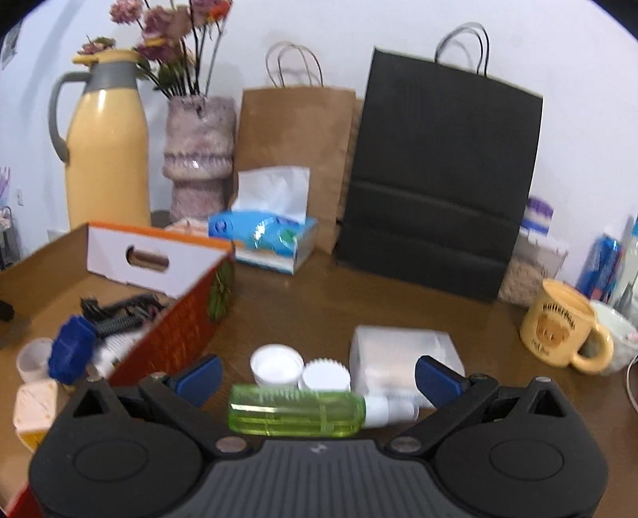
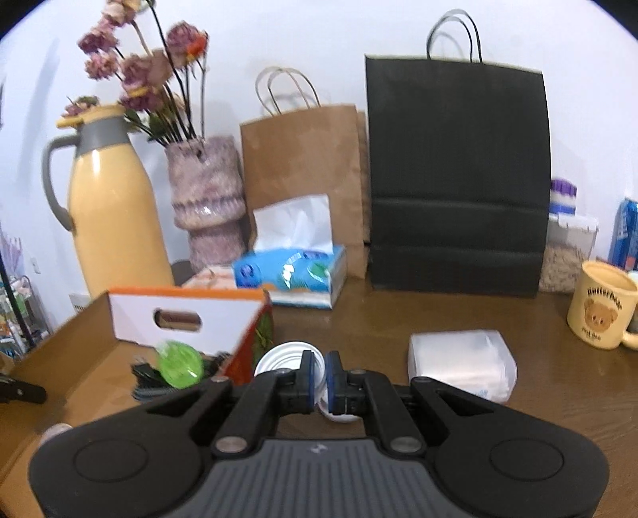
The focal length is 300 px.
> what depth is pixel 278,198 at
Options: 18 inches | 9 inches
18 inches
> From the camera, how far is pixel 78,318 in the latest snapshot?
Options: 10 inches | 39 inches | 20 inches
10 inches
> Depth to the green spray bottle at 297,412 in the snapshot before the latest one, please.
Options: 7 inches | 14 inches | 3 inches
7 inches
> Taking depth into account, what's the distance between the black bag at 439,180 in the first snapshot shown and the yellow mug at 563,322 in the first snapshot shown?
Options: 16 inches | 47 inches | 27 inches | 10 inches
10 inches
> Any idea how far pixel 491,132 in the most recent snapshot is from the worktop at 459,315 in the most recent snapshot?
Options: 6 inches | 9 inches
9 inches
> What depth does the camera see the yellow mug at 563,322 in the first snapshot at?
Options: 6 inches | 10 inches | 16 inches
10 inches
